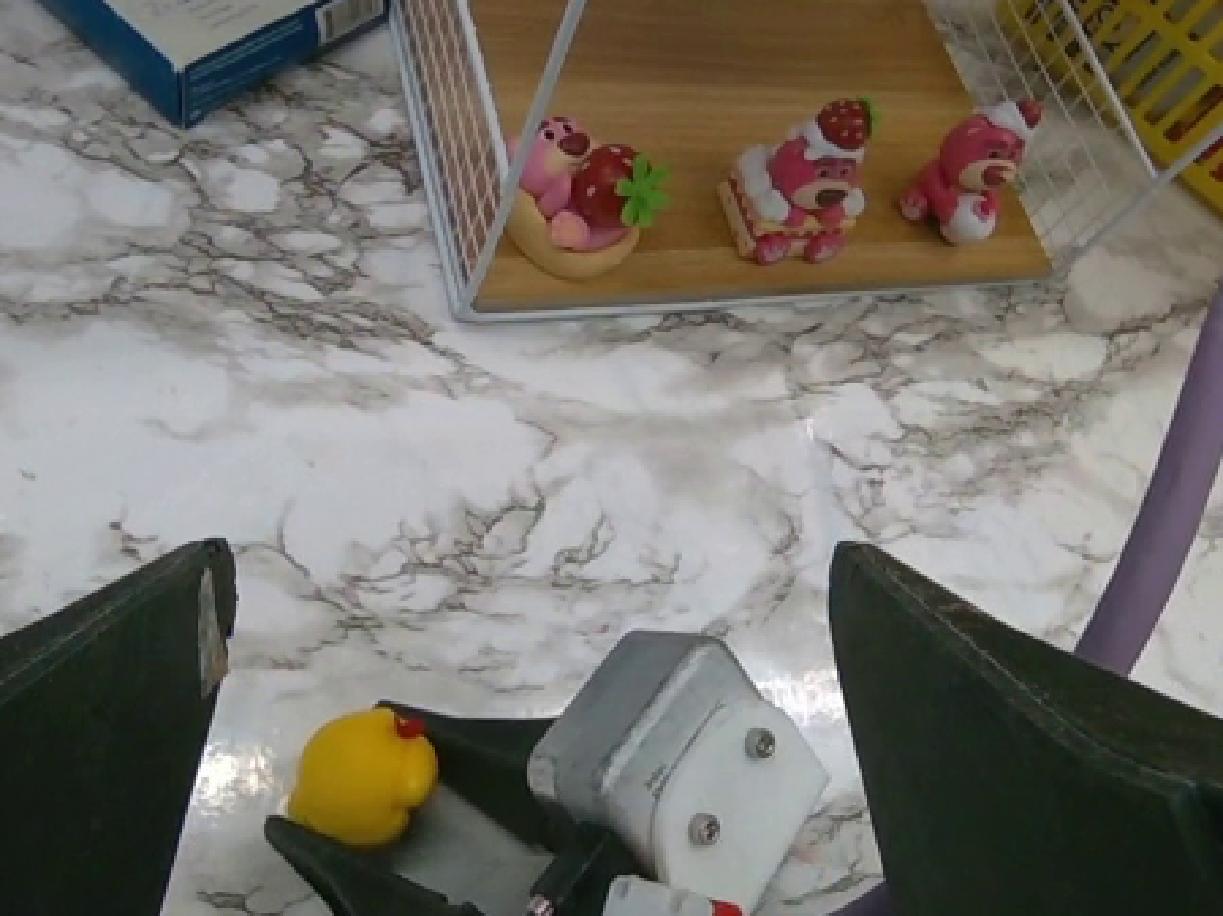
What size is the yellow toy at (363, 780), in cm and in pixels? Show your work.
Real span ~ 3.7 cm
Edge pixels: (339, 841), (391, 712)
Span in pixels = sqrt((391 - 339)**2 + (841 - 712)**2) = 139 px
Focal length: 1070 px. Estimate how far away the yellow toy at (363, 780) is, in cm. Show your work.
Depth = focal length * real span / span in pixels = 1070 * 3.7 / 139 = 28.5 cm
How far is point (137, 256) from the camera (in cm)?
39.1
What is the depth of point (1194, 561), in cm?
47.5
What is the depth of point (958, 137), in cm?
46.6
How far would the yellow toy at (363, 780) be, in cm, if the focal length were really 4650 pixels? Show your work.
Depth = focal length * real span / span in pixels = 4650 * 3.7 / 139 = 123.8 cm
